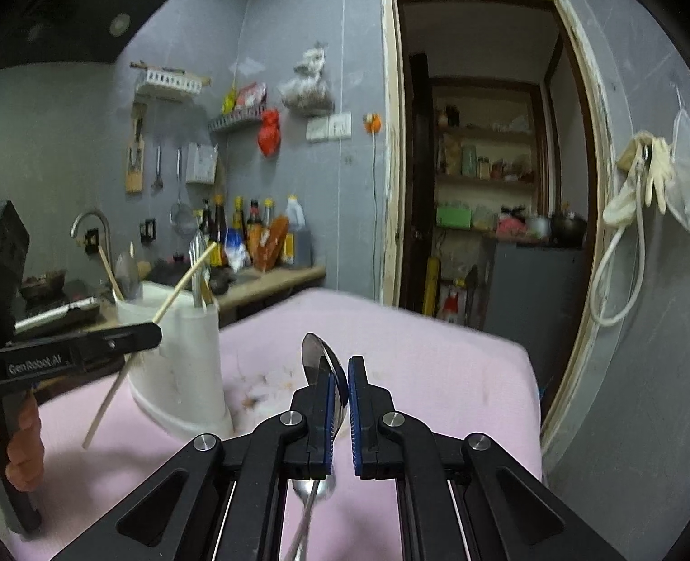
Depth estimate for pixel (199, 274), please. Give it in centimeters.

Estimated at 20.8 cm.

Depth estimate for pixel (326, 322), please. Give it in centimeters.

Estimated at 48.4 cm.

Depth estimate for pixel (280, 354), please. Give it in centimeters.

Estimated at 38.1 cm.

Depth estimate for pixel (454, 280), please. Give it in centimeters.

Estimated at 192.2 cm.

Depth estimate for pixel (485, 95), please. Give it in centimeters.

Estimated at 160.1 cm.

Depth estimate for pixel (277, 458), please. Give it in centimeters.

Estimated at 6.1 cm.

